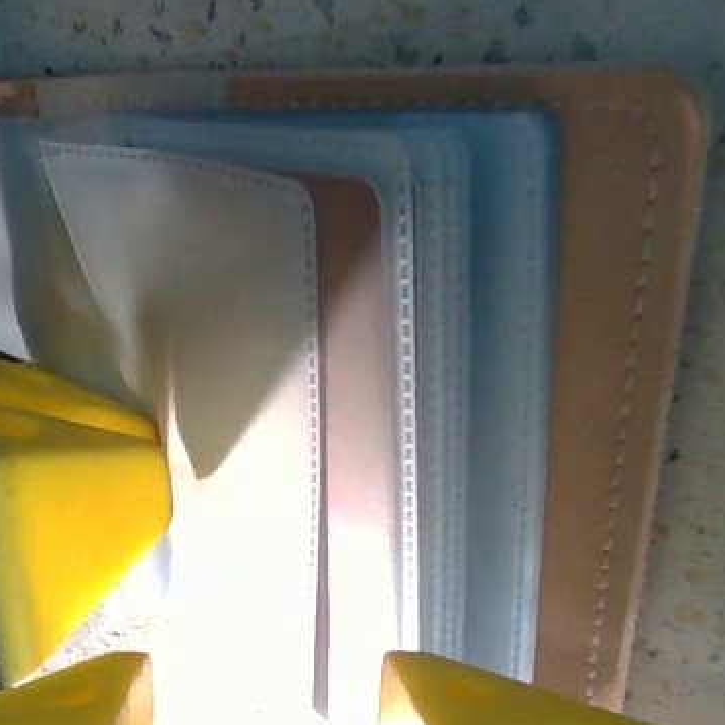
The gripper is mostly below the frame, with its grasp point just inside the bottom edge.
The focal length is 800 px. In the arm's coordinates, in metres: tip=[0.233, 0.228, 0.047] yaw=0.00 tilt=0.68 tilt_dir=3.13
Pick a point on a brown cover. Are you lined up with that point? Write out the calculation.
Brown cover: pixel (632, 123)
Where the gripper would land, going straight down: (405, 554)
Gap right in the picture ~ 0.020 m
Gap up in the picture ~ 0.061 m
Picture right, in the arm's axes = (cos(yaw), sin(yaw)) = (cos(0.00), sin(0.00)) = (1.000, 0.000)
Picture up, in the arm's axes = (-sin(yaw), cos(yaw)) = (0.000, 1.000)
Move = gap right * picture right + gap up * picture up = 0.020 * (1.000, 0.000) + 0.061 * (0.000, 1.000) = (0.020, 0.061) m
New position = tip + move = (0.233, 0.228) + (0.020, 0.061) = (0.253, 0.289) m
Distance to move = sqrt(0.020**2 + 0.061**2) = 0.064 m
Lined up (within 0.02 m)? 0.064 >= 0.02, so no
